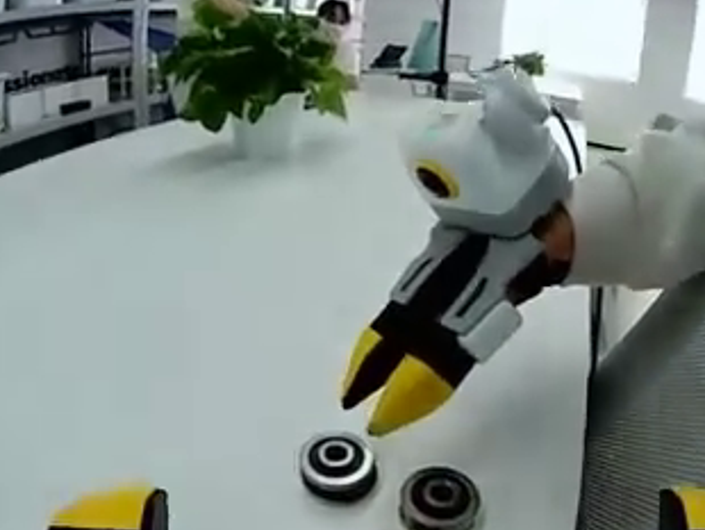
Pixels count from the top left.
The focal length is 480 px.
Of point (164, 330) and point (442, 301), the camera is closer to point (442, 301).
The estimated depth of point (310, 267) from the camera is 50.6 cm.
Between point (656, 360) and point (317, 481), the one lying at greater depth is point (656, 360).
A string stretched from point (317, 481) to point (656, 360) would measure 24.7 cm.
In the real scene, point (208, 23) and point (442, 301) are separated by 80.9 cm, point to point.
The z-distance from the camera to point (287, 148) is 93.3 cm.
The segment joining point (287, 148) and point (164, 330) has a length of 60.9 cm.
